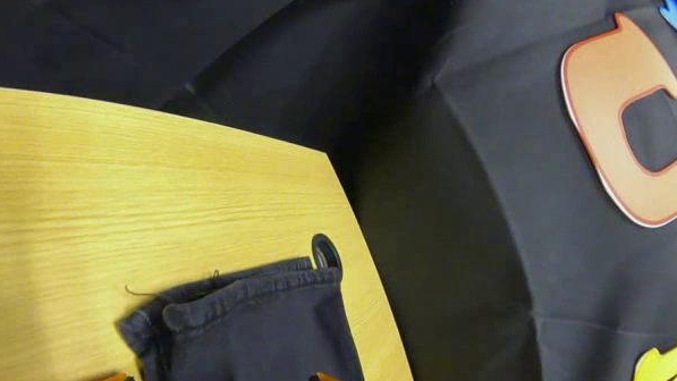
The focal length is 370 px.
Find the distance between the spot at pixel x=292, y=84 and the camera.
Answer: 533 millimetres
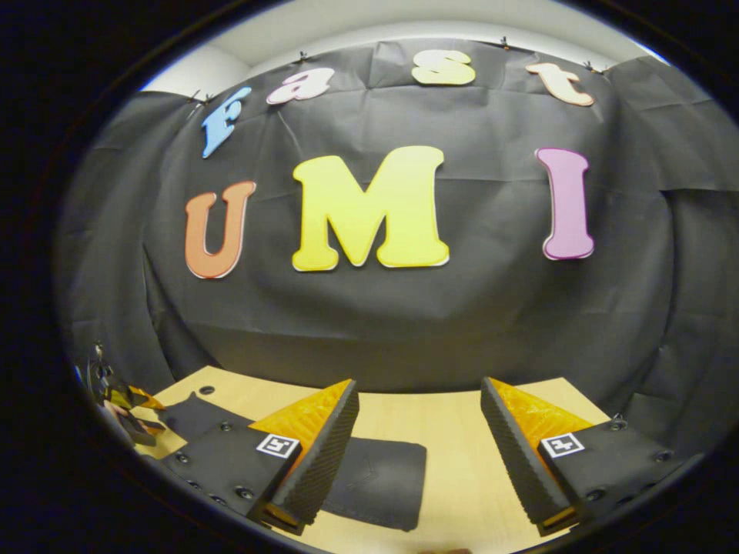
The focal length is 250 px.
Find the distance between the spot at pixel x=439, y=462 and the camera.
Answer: 357 millimetres
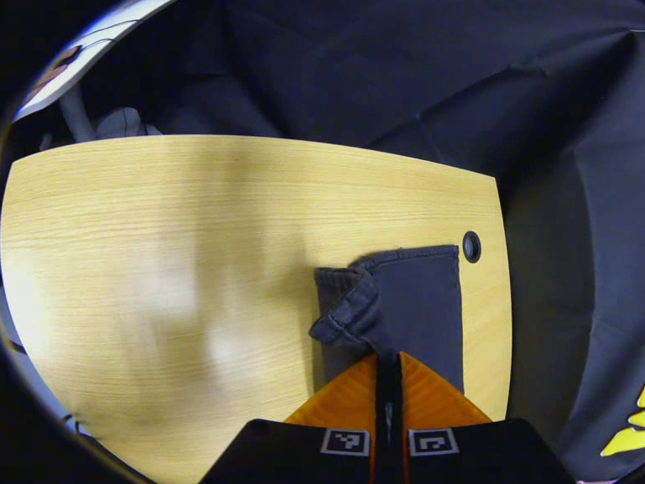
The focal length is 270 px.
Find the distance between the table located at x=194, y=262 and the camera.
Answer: 203 millimetres
